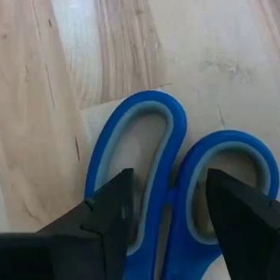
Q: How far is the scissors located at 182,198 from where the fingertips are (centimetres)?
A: 1.9 centimetres
